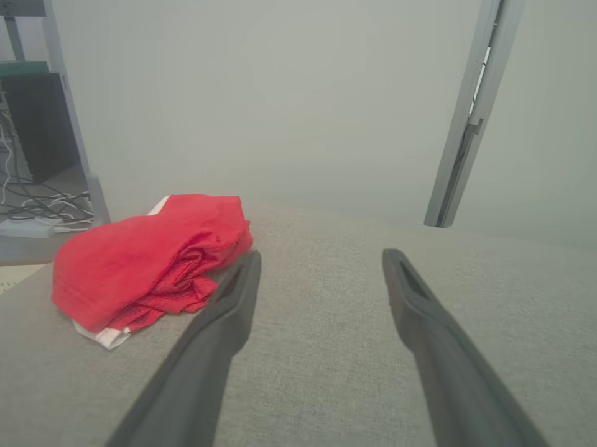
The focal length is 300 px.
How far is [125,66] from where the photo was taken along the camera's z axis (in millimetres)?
764

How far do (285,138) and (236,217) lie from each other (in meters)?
0.46

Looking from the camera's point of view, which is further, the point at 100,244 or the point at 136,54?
the point at 136,54

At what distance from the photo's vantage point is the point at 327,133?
0.70 meters

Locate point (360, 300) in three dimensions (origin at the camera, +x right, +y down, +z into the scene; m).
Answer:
(0.057, 0.071, 0.275)

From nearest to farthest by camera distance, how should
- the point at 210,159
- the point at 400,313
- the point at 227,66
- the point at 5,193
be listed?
1. the point at 400,313
2. the point at 227,66
3. the point at 210,159
4. the point at 5,193

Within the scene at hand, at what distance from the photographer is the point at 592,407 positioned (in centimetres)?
18.1

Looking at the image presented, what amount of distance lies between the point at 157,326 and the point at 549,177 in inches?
30.29

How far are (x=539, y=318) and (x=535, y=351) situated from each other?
48 mm

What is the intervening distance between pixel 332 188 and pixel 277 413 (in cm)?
60.9

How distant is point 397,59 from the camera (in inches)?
23.67

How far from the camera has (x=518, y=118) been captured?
586 mm

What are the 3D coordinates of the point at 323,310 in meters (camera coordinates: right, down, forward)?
(0.022, 0.076, 0.264)

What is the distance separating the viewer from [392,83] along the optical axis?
62.0 centimetres

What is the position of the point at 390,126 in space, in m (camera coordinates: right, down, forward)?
(0.200, -0.209, 0.657)

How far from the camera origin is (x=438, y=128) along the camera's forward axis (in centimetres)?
63.1

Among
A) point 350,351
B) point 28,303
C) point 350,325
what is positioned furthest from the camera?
point 28,303

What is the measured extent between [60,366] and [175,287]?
0.297 feet

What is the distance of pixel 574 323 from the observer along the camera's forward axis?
0.823ft

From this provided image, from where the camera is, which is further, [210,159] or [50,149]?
[50,149]

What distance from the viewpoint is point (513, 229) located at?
0.68 metres

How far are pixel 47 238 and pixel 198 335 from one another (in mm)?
1354

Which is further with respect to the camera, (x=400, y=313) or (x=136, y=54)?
(x=136, y=54)
